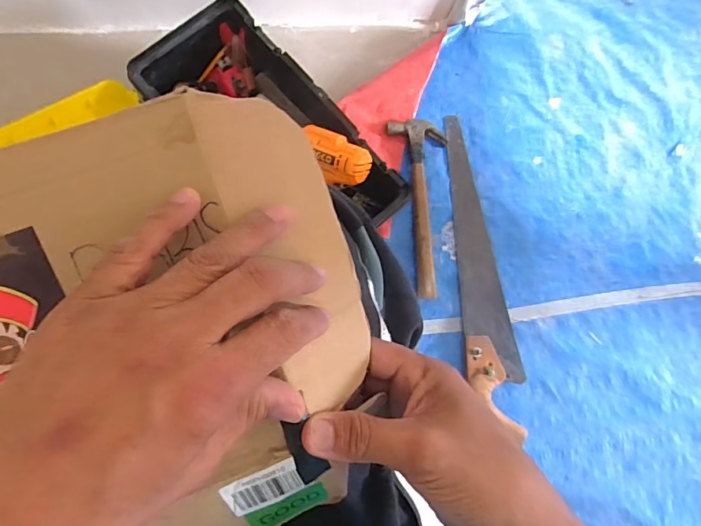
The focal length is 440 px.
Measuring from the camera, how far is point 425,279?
2.459 feet

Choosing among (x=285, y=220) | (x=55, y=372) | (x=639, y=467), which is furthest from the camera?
(x=639, y=467)

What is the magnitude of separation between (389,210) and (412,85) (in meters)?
0.28

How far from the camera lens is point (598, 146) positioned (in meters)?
0.84

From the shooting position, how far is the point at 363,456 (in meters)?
0.24

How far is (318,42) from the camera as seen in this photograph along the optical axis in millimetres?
807

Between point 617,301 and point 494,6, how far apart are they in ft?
1.92

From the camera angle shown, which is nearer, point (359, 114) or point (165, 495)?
point (165, 495)

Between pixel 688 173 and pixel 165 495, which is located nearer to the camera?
pixel 165 495

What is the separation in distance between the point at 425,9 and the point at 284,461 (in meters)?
0.81

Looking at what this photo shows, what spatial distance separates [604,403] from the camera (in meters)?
0.77

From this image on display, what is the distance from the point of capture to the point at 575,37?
84.9 cm

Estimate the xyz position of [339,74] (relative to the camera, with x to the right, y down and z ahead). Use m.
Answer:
(-0.021, -0.346, 0.814)

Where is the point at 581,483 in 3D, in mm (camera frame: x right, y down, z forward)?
(378, 362, 739)

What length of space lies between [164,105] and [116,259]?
0.08 meters

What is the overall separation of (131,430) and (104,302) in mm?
57

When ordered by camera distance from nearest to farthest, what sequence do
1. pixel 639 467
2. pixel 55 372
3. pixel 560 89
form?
pixel 55 372, pixel 639 467, pixel 560 89

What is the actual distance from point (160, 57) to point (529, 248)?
0.66m

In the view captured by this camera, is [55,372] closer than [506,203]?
Yes

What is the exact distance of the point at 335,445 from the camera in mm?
244

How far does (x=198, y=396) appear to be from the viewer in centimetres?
16.8

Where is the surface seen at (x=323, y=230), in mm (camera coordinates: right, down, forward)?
(-16, -19, 262)

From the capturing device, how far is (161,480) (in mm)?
167
